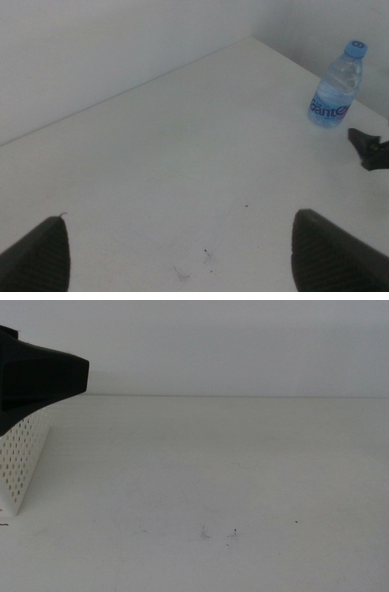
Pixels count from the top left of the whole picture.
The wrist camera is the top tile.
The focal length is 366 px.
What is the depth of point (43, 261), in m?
0.098
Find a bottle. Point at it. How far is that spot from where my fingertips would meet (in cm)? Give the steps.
Where the fingertips would meet: at (179, 241), depth ≈ 11.9 cm
Bottle: at (335, 84), depth ≈ 61.8 cm
Ahead = object depth − fingertip depth = 61.8 − 11.9 = 49.9 cm
Right of the fingertips ≈ 27.8 cm
Down from the fingertips ≈ -13.4 cm
Total distance = √(ahead² + right² + down²) = √(49.9² + 27.8² + (-13.4)²) = 58.7 cm
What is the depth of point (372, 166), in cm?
53.9
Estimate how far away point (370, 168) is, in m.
0.540
